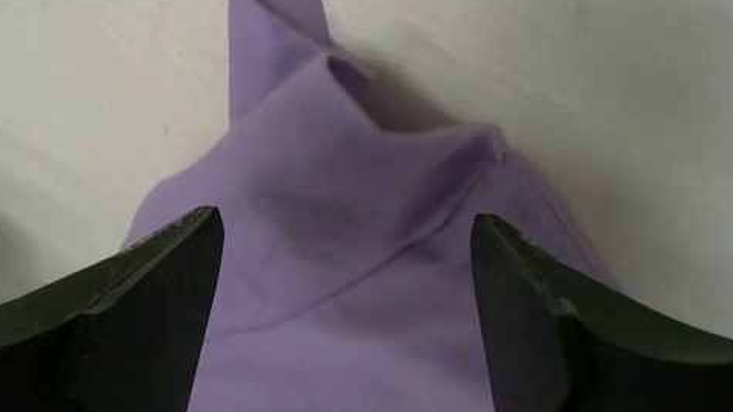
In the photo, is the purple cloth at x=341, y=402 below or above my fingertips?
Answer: Below.
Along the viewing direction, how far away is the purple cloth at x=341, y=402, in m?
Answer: 0.25 m.
